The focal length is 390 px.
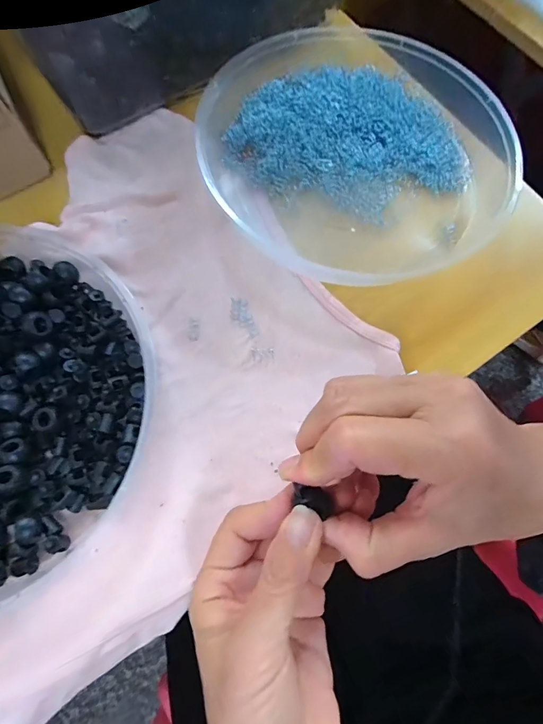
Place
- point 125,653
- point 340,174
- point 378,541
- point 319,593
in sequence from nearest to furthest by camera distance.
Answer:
1. point 378,541
2. point 319,593
3. point 125,653
4. point 340,174

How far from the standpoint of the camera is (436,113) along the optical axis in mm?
329

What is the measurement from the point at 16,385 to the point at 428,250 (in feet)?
0.979

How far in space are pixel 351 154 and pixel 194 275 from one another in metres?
0.158

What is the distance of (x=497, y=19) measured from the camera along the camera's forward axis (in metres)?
0.442

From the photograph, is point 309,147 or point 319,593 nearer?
point 319,593

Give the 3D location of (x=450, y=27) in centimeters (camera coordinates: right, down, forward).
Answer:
(28.2, -52.8, 61.7)

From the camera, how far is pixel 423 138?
0.315m

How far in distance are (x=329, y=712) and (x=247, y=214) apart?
30.2cm

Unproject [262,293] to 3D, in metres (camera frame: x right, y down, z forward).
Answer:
(-0.006, -0.050, 0.285)

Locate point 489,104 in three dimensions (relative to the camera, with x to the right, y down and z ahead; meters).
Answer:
(0.168, -0.199, 0.302)

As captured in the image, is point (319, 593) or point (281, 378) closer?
point (319, 593)

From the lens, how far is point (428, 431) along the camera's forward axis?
0.145 m

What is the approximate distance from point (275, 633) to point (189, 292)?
0.214m

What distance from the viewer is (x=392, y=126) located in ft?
1.026

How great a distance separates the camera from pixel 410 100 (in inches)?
12.79

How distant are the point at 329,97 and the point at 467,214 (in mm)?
146

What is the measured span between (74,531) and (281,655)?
0.487ft

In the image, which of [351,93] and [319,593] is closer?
[319,593]

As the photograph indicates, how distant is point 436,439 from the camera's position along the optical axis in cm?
14.2

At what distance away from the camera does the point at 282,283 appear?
11.27 inches

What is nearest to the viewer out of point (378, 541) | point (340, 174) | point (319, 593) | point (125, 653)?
point (378, 541)

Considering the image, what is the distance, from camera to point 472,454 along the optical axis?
14.3 cm
